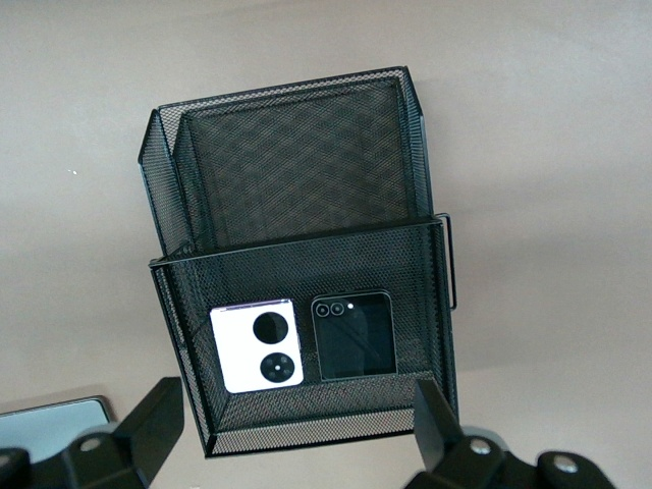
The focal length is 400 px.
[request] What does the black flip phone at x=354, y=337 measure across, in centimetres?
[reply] 6.9 cm
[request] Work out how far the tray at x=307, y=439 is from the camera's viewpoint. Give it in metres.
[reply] 0.379 m
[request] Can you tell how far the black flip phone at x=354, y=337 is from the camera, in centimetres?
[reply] 35.4 cm
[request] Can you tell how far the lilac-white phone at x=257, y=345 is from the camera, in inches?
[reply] 14.0 in
